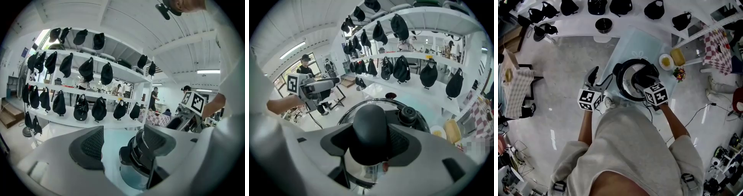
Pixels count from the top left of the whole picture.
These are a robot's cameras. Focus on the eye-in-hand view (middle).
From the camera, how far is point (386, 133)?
0.3 ft.
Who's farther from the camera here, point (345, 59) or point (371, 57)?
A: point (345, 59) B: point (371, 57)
A
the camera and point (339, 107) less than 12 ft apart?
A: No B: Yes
B
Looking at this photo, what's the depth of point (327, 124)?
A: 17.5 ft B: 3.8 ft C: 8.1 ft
B
